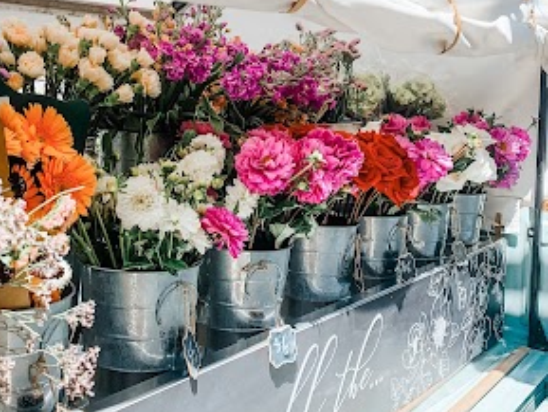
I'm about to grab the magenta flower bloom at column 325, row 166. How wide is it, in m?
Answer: around 0.133 m
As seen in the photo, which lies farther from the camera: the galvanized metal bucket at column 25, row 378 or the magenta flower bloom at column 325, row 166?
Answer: the magenta flower bloom
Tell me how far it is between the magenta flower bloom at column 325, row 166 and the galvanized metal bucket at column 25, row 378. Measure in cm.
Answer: around 72.8 cm
